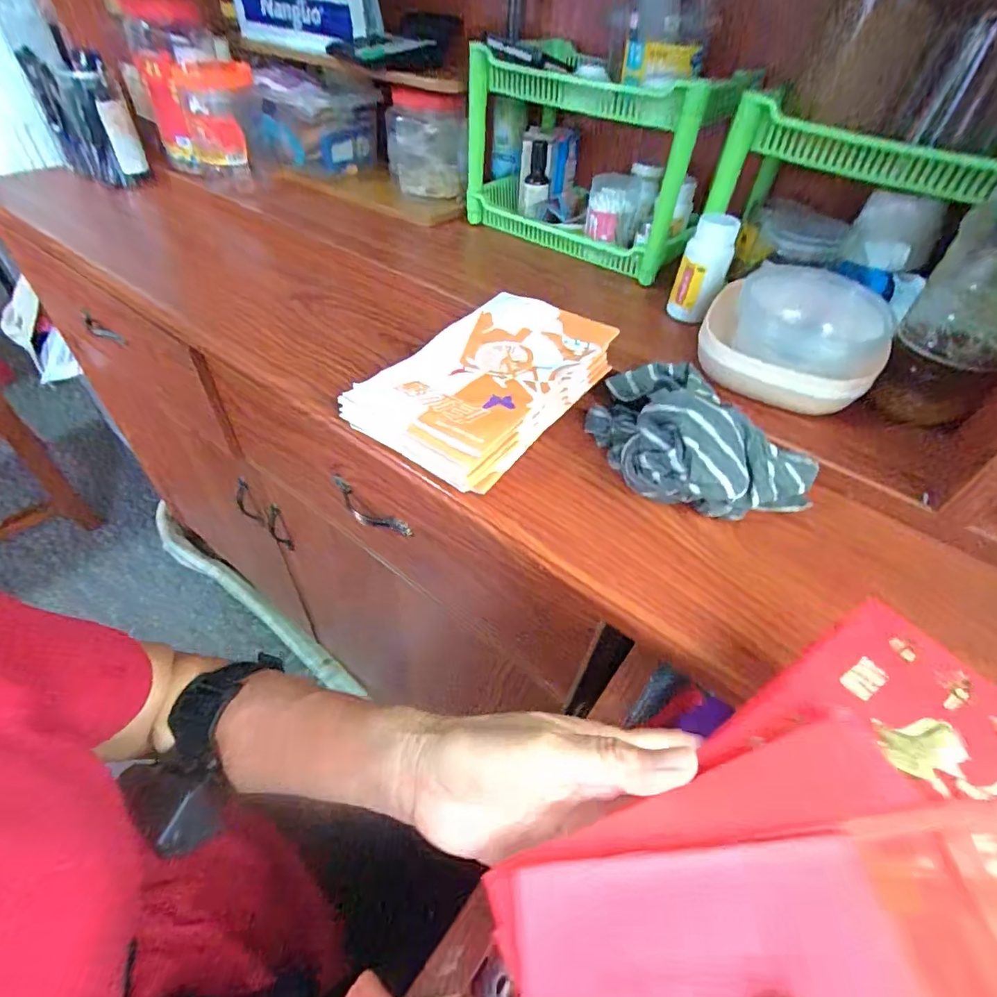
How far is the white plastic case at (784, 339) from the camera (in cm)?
41.4
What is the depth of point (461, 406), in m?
0.398
